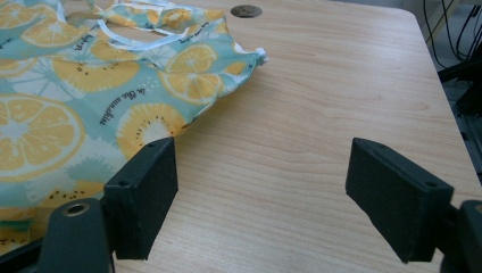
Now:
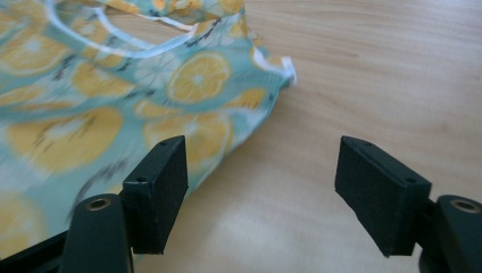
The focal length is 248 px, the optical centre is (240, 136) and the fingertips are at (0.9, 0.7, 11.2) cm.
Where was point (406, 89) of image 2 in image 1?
[351, 75]
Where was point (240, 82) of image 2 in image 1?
[225, 60]
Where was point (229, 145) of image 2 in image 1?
[220, 92]
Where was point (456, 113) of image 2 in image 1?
[387, 88]
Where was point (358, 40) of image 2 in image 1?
[314, 45]
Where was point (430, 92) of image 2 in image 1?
[368, 77]
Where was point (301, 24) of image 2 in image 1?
[270, 35]
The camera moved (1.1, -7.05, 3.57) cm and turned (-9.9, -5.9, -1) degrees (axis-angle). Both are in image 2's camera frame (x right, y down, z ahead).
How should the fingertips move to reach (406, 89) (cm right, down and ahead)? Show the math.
Same point in image 1: (351, 75)
Lens distortion: small
Corrected for the turn = (351, 75) rotated by (9.9, 5.9, 1) degrees = (393, 24)
Disparity in y = 24 - 89 = -65 px
Pixels from centre = 24 - 136 = -112 px
Depth = (focal length × move down - pixels from centre × move ahead) / disparity = (248 × (-7.05) - (-112) × 3.57) / (-65) = (-1748.4 - (-399.84)) / (-65) = -1348.56 / (-65) = 20.7 cm
Right of the camera ≈ 14.0 cm
Down from the camera ≈ -4.0 cm
Offset = (right, down, depth) - fingertips = (14.0, -4.0, 20.7) - (0.9, 0.7, 11.2) = (13.1, -4.7, 9.5) cm
Between the fingers? no
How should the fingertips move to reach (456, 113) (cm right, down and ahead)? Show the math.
Same point in image 1: (387, 88)
Lens distortion: small
Corrected for the turn = (387, 88) rotated by (9.9, 5.9, 1) degrees = (434, 39)
Disparity in y = 39 - 113 = -74 px
Pixels from centre = 39 - 136 = -97 px
Depth = (focal length × move down - pixels from centre × move ahead) / disparity = (248 × (-7.05) - (-97) × 3.57) / (-74) = (-1748.4 - (-346.29)) / (-74) = -1402.11 / (-74) = 18.9 cm
Right of the camera = (x - centre x) × depth / focal length = (456 - 240) × 18.9 / 248 = 16.5 cm
Down from the camera = (y - centre y) × depth / focal length = (113 - 136) × 18.9 / 248 = -1.8 cm
Offset = (right, down, depth) - fingertips = (16.5, -1.8, 18.9) - (0.9, 0.7, 11.2) = (15.6, -2.5, 7.7) cm
Between the fingers? no
